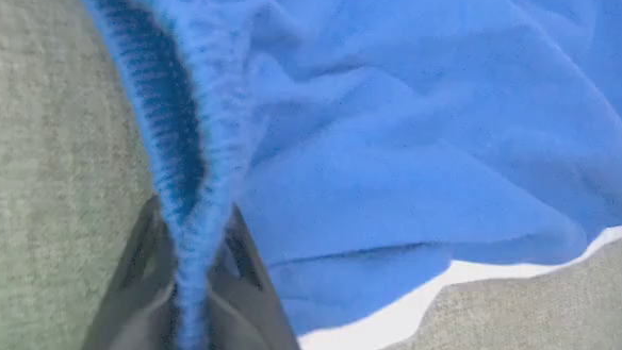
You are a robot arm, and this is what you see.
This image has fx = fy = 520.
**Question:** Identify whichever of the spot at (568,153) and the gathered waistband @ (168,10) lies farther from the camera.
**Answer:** the spot at (568,153)

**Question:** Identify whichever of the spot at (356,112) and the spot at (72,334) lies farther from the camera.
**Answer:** the spot at (356,112)

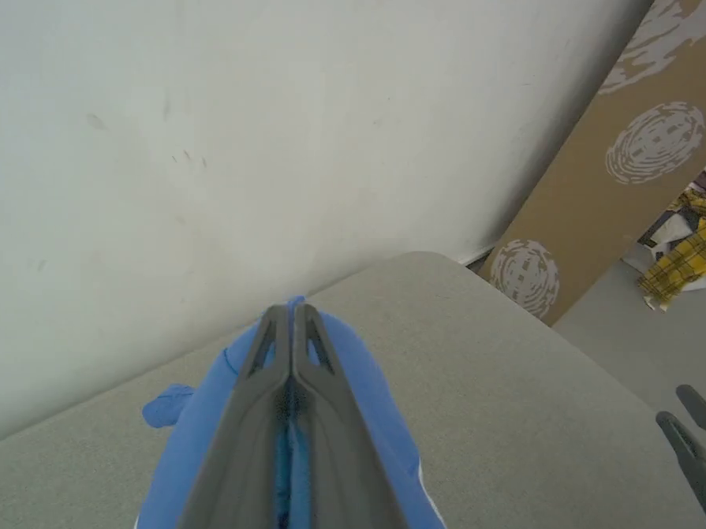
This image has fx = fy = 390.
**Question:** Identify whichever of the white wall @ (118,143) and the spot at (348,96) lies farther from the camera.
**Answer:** the spot at (348,96)

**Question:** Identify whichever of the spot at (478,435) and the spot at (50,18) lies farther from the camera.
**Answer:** the spot at (478,435)

